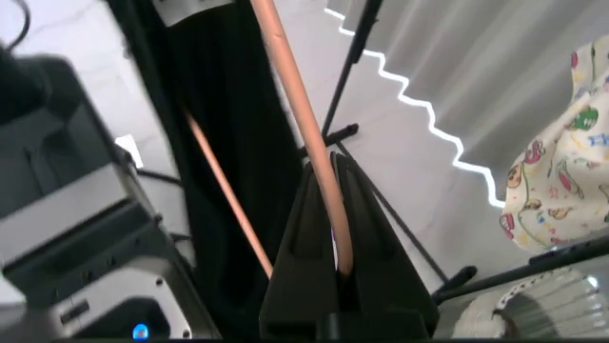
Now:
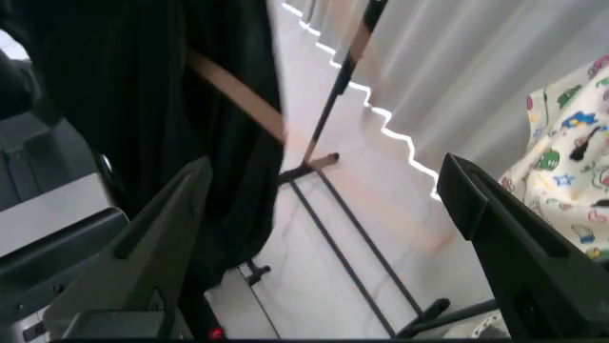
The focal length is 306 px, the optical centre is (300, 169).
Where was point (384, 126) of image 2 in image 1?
[402, 93]
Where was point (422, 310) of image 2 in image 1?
[448, 278]
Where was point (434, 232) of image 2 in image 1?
[459, 199]
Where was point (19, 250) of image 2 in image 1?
[48, 241]
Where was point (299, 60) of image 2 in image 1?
[311, 30]
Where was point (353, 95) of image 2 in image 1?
[368, 63]
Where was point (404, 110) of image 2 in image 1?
[422, 76]
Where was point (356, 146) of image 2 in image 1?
[374, 115]
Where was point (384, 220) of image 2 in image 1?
[407, 190]
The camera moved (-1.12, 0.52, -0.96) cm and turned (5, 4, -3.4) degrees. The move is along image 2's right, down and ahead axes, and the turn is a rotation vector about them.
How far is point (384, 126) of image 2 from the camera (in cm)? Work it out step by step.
In image 1: (402, 93)
Lens distortion: small
Without the rotation = (402, 93) rotated by (-5, -4, 3.4) degrees = (381, 127)
Disparity in x = 381 - 384 = -3 px, too small to triangulate
Estimated depth ≈ 156.3 cm
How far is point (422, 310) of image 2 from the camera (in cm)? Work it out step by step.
In image 1: (448, 278)
Lens distortion: small
Without the rotation = (448, 278) rotated by (-5, -4, 3.4) degrees = (420, 313)
Disparity in y = 313 - 310 = 3 px, too small to triangulate
Estimated depth ≈ 109.3 cm
